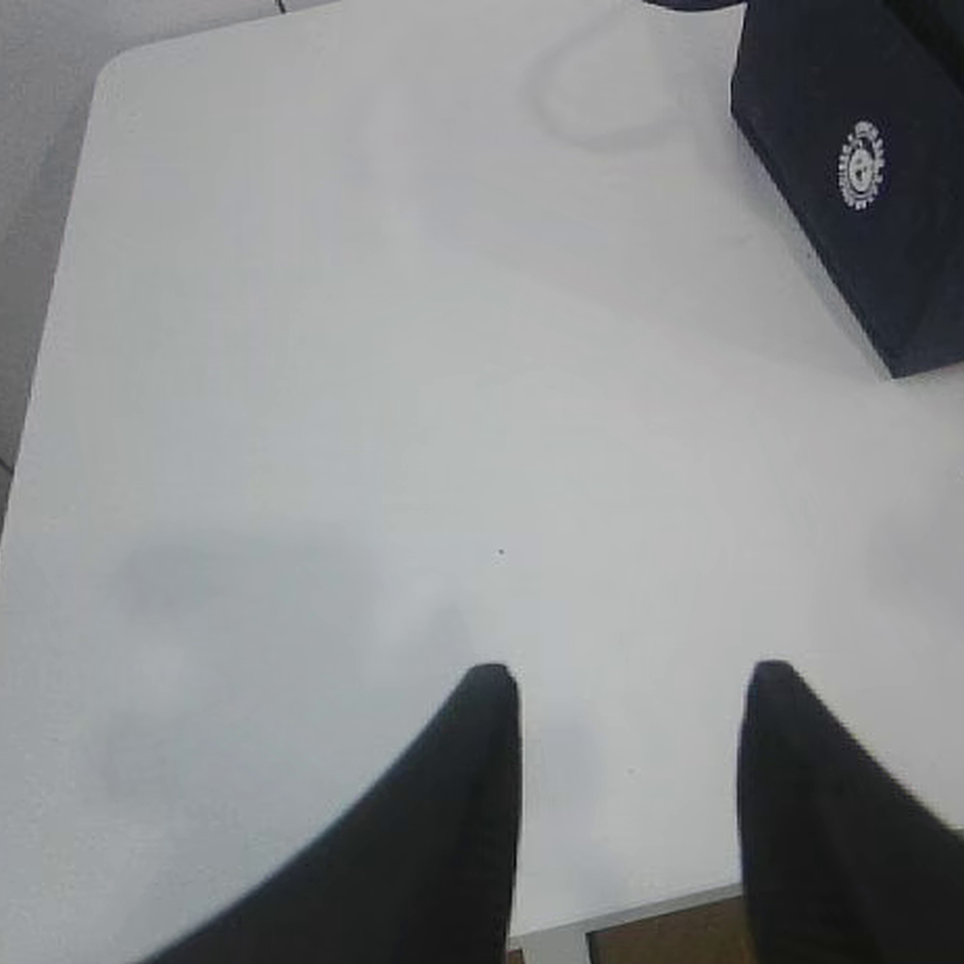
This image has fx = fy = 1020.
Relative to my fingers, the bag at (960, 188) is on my right.
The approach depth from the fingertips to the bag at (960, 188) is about 29 centimetres.
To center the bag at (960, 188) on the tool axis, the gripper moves 12 centimetres to the right and 4 centimetres up.
